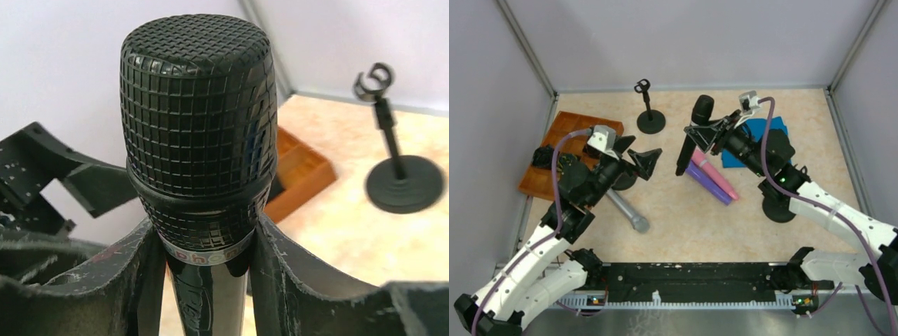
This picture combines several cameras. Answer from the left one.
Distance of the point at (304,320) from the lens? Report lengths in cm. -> 6.1
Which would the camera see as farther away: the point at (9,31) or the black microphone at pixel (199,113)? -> point at (9,31)
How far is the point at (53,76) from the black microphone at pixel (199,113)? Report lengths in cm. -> 65.4
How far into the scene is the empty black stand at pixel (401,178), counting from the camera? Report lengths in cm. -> 51.7
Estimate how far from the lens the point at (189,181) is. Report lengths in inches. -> 3.3
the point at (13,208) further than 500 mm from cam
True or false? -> False
